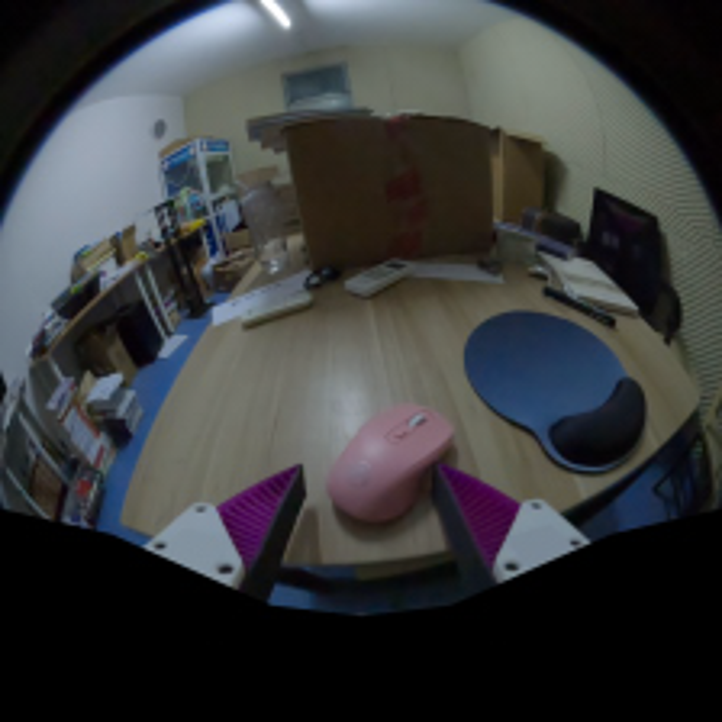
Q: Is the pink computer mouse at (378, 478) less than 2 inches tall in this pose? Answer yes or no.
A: Yes.
